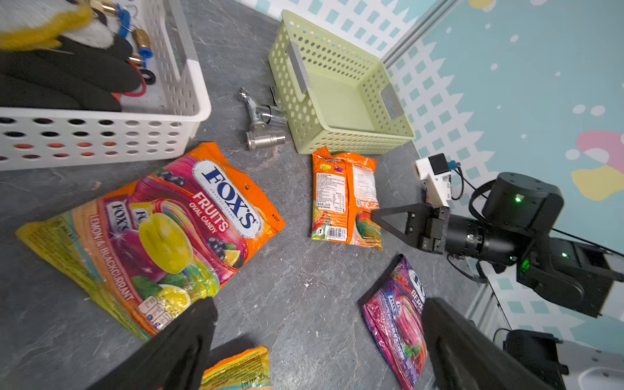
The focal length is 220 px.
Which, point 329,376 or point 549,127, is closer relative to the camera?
point 329,376

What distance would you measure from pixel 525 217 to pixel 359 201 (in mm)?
211

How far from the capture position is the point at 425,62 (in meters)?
0.720

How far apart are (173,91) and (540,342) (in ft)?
2.108

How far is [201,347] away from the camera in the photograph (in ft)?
0.285

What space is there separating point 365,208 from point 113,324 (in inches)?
12.92

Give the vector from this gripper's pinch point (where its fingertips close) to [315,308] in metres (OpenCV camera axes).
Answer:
(0.000, 0.096, 0.189)

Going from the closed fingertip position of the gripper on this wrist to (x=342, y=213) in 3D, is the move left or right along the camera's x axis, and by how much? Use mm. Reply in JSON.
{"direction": "right", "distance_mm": 43}

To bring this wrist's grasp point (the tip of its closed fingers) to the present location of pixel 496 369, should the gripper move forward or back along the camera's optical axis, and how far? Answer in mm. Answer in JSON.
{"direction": "back", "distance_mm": 36}

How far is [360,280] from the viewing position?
34.9cm

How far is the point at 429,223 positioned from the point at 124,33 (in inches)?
18.19

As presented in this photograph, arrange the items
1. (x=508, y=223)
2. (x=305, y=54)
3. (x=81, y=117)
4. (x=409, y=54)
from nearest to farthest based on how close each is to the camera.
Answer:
(x=81, y=117) < (x=508, y=223) < (x=305, y=54) < (x=409, y=54)

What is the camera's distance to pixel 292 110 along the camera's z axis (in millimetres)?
356

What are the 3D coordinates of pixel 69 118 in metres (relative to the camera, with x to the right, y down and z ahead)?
(-0.166, -0.044, 0.147)

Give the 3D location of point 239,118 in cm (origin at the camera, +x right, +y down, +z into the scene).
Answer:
(-11.2, -9.8, 32.3)

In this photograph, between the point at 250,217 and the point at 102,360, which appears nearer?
the point at 102,360

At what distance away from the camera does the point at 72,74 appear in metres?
0.158

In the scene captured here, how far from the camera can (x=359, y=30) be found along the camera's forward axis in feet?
2.107

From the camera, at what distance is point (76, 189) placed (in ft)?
0.630

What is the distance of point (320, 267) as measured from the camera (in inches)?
12.33

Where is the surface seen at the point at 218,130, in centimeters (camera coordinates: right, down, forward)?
(-13.1, -7.5, 29.6)

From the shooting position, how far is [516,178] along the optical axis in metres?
0.291

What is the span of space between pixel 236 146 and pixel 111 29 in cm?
17.8

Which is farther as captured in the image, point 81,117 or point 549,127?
point 549,127

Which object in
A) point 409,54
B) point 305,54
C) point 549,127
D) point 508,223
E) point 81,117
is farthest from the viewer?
point 409,54

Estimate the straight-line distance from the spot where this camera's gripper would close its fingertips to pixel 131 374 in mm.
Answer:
62

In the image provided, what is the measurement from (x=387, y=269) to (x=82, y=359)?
38.4 cm
